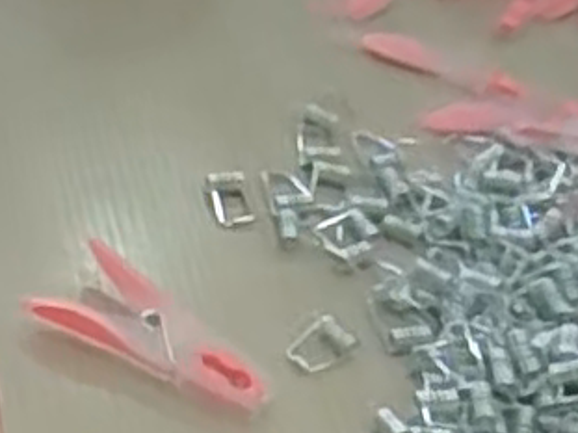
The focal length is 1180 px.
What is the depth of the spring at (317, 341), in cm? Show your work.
Endpoints: (342, 324), (299, 373)
True size ≈ 2.1 cm
Size in the image = sqrt((342 - 299)^2 + (373 - 324)^2) = 65 px
Depth = focal length * true size / size in the image = 1180 * 2.1 / 65 = 38.1 cm
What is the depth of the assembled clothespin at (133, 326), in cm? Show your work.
Endpoints: (88, 248), (266, 400)
True size ≈ 7.5 cm
Size in the image = sqrt((266 - 88)^2 + (400 - 248)^2) = 234 px
Depth = focal length * true size / size in the image = 1180 * 7.5 / 234 = 37.8 cm
